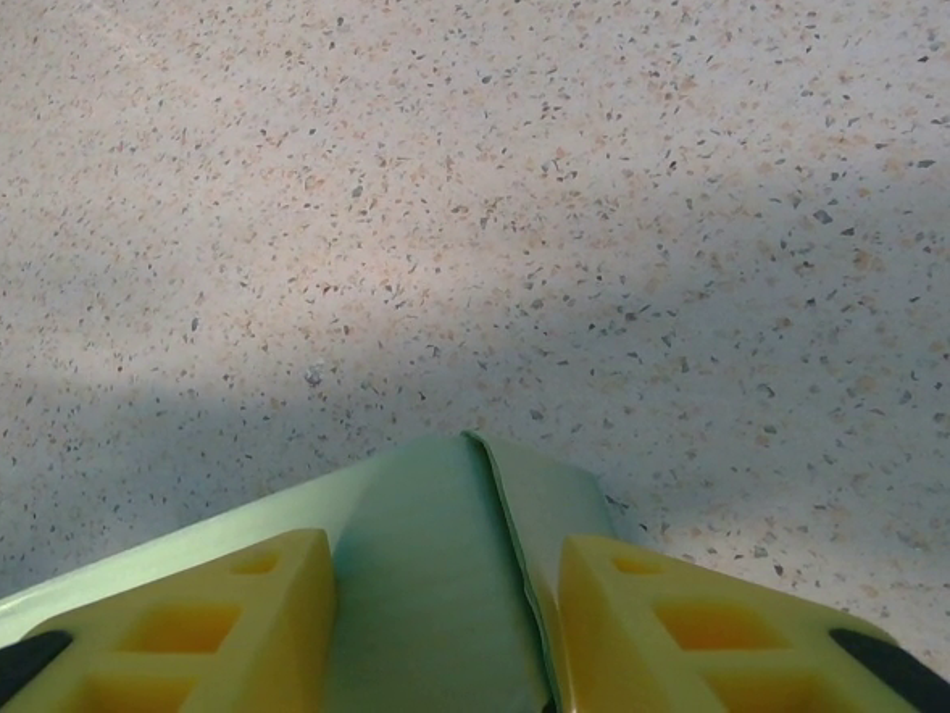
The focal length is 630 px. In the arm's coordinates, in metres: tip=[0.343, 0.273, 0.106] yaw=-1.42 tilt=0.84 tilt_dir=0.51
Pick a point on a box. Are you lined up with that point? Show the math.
Box: pixel (434, 584)
Going straight down, the gripper lands at: (445, 566)
Error right in the image ≈ 0.001 m
Error up in the image ≈ -0.002 m
Image right, in the arm's axes = (cos(yaw), sin(yaw)) = (cos(-1.42), sin(-1.42)) = (0.150, -0.989)
Image up, in the arm's axes = (-sin(yaw), cos(yaw)) = (0.989, 0.150)
Move = error right · image right + error up · image up = 0.001 · (0.150, -0.989) + (-0.002) · (0.989, 0.150) = (-0.002, -0.001) m
Goal = tip + move = (0.343, 0.273) + (-0.002, -0.001) = (0.341, 0.272) m
Length of the move = √((-0.002)² + (-0.001)²) = 0.002 m
Lined up (within 0.02 m)? 0.002 < 0.02, so yes
